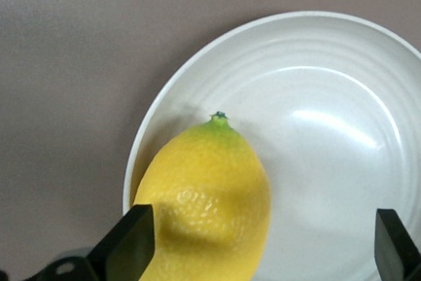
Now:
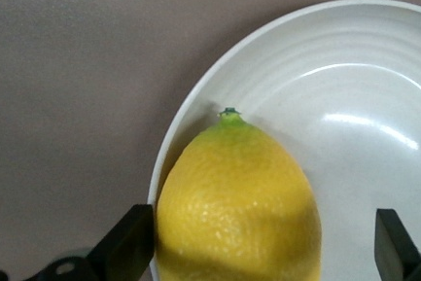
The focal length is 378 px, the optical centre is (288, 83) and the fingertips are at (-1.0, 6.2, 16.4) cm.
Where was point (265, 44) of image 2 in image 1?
[226, 49]
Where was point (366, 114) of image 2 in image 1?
[316, 110]
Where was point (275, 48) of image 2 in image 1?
[233, 53]
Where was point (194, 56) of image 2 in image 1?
[165, 61]
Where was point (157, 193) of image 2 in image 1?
[133, 179]
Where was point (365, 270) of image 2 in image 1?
[318, 248]
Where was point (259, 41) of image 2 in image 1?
[220, 47]
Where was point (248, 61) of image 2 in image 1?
[210, 65]
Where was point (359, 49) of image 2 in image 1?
[307, 53]
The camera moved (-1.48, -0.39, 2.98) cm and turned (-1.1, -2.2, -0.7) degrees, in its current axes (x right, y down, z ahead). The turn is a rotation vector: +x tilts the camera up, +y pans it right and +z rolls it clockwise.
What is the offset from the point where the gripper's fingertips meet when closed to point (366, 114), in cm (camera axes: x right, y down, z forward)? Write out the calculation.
In image 1: (316, 110)
Lens distortion: small
Corrected for the turn = (316, 110) rotated by (1.1, 2.2, 0.7) degrees = (330, 103)
Shift in x = 330 - 366 = -36 px
Pixels from centre = 330 - 288 = 42 px
Depth = (focal length · move right - pixels from centre · move ahead) / shift = (378 · (-1.48) - 42 · 2.98) / (-36) = (-559.44 - 125.16) / (-36) = -684.6 / (-36) = 19.0 cm
Right of the camera = (x - centre x) · depth / focal length = (366 - 288) · 19.0 / 378 = 3.9 cm
Down from the camera = (y - centre y) · depth / focal length = (114 - 83) · 19.0 / 378 = 1.6 cm
From the fingertips = (right, down, depth) - fingertips = (3.9, 1.6, 19.0) - (-1.0, 6.2, 16.4) = (4.9, -4.6, 2.6) cm
Would closing now pinch that exact spot? no
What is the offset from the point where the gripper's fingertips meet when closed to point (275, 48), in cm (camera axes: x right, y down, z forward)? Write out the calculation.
In image 1: (233, 53)
Lens distortion: small
Corrected for the turn = (233, 53) rotated by (1.1, 2.2, 0.7) degrees = (248, 45)
Shift in x = 248 - 275 = -27 px
Pixels from centre = 248 - 288 = -40 px
Depth = (focal length · move right - pixels from centre · move ahead) / shift = (378 · (-1.48) - (-40) · 2.98) / (-27) = (-559.44 - (-119.2)) / (-27) = -440.24 / (-27) = 16.3 cm
Right of the camera = (x - centre x) · depth / focal length = (275 - 288) · 16.3 / 378 = -0.6 cm
Down from the camera = (y - centre y) · depth / focal length = (48 - 83) · 16.3 / 378 = -1.5 cm
From the fingertips = (right, down, depth) - fingertips = (-0.6, -1.5, 16.3) - (-1.0, 6.2, 16.4) = (0.4, -7.7, -0.1) cm
Would closing now pinch that exact spot? no
